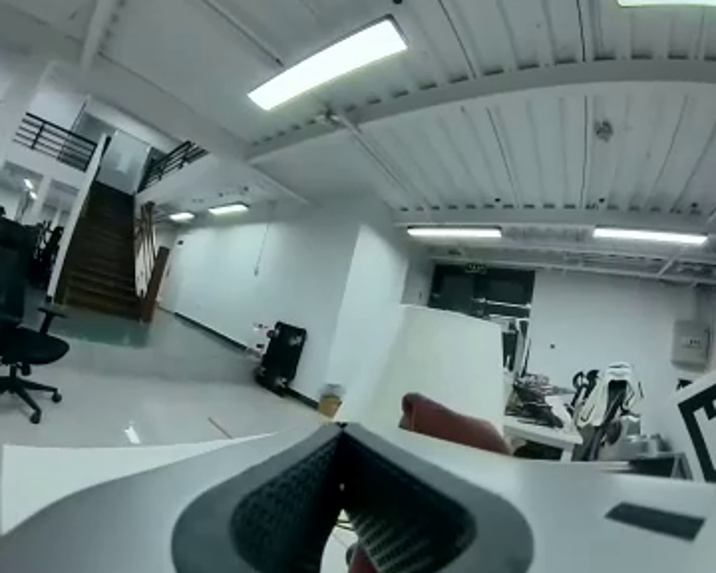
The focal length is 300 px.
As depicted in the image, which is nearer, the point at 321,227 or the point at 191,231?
the point at 321,227

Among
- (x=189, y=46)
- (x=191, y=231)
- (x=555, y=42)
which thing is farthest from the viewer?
(x=191, y=231)

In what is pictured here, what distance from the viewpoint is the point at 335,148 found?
300.2 cm

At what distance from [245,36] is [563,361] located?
537.1cm

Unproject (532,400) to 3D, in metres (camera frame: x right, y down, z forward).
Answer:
(1.069, 0.700, 1.657)

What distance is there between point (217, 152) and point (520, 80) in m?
2.986

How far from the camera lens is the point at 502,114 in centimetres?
206.7

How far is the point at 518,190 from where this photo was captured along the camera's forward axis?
3037 mm

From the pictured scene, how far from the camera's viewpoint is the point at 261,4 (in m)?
1.431

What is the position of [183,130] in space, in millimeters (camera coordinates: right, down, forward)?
(-1809, -1648, 2632)

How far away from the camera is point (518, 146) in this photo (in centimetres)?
236.5

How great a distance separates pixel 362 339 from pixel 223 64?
3.412m

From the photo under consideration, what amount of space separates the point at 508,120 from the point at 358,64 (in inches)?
54.14

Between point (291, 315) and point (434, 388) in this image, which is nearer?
point (434, 388)

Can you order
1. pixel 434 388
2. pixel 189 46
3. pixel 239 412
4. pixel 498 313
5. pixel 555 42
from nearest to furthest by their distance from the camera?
pixel 434 388 → pixel 555 42 → pixel 189 46 → pixel 239 412 → pixel 498 313

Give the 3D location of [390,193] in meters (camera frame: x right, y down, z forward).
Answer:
(0.433, -1.200, 3.788)

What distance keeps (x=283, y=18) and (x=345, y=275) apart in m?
2.670

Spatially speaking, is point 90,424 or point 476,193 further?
point 476,193

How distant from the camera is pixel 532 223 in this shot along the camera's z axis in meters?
3.261

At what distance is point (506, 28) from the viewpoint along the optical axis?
53.02 inches

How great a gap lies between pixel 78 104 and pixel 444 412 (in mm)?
7845

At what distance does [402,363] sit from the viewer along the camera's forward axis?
12.57 inches

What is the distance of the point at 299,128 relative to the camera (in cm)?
277.7
